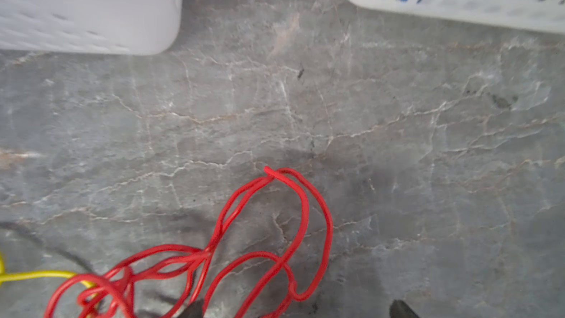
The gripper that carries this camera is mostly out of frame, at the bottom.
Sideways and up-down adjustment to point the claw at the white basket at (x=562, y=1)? Right by 10.9 cm / up by 10.3 cm.
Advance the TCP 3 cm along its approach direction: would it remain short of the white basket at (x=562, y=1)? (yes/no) Yes.
